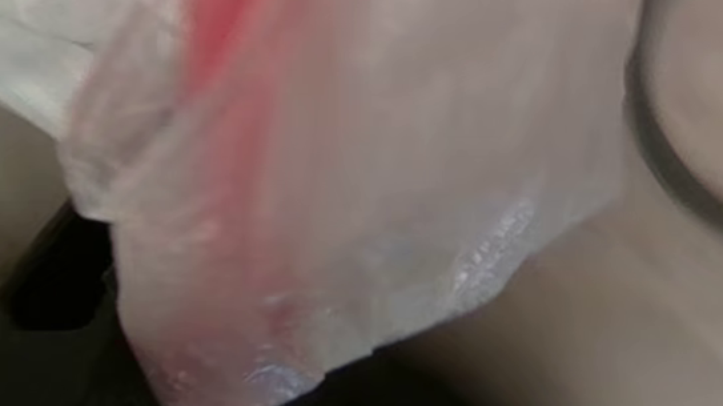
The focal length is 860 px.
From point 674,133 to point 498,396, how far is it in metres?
0.248

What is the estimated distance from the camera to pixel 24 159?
0.595 m

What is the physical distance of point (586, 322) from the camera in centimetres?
56.3

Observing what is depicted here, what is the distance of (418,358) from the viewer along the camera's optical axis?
24.06 inches

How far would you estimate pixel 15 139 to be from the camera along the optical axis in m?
0.590

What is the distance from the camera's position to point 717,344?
540 millimetres

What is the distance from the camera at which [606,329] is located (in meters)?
0.562

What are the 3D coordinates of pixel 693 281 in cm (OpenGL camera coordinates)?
(20.7, -5.0, -51.9)

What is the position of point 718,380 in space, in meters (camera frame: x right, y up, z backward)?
(0.237, -0.118, -0.556)

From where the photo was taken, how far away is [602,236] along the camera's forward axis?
20.38 inches

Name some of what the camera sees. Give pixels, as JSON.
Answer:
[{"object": "hoop", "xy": [711, 209]}, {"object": "bag", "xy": [350, 148]}]

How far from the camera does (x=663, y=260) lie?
0.516m
